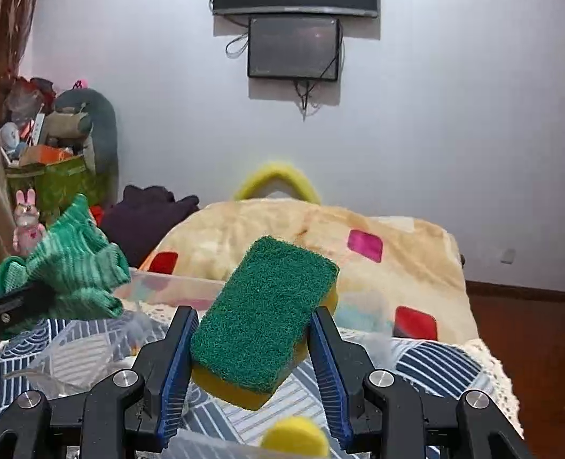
<question>am i right that pixel (x=241, y=108) is further from camera than pixel (x=381, y=443)
Yes or no?</question>
<answer>yes</answer>
<question>Report the depth value at pixel (x=12, y=39). Report lengths in m.</question>
<answer>approximately 1.22 m</answer>
<question>In this picture, how far from the camera is pixel (x=112, y=68)? Report lengths in m.</question>
<answer>approximately 1.45 m</answer>
